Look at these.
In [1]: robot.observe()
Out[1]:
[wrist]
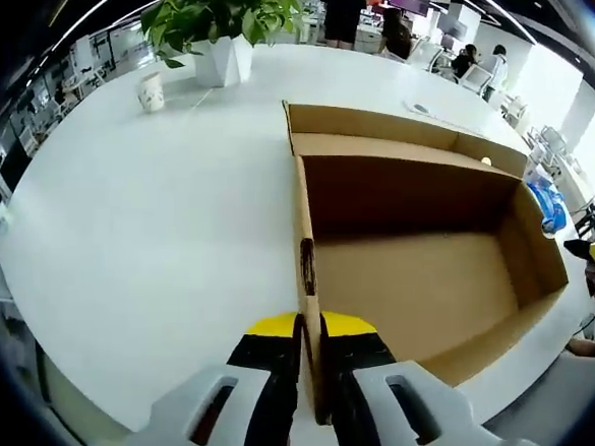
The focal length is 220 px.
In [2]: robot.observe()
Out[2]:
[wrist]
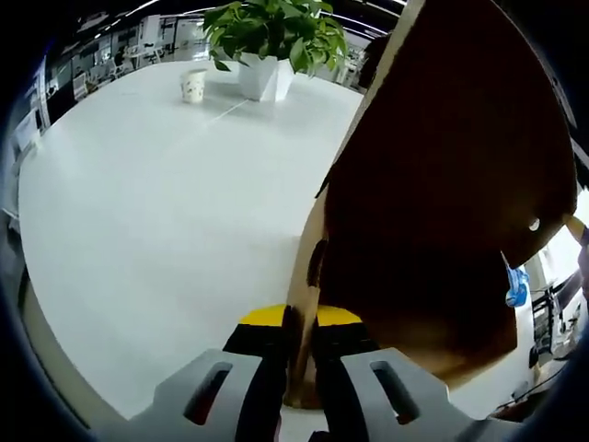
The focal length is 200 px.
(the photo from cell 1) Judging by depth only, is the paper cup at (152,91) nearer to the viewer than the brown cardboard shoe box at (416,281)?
No.
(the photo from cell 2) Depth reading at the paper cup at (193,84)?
31 cm, roughly.
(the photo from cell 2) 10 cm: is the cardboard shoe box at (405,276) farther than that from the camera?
Yes.
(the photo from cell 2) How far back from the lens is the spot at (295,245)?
Roughly 21 cm from the viewpoint.
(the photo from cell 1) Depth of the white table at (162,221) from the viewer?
The camera is 21 cm from the white table at (162,221).
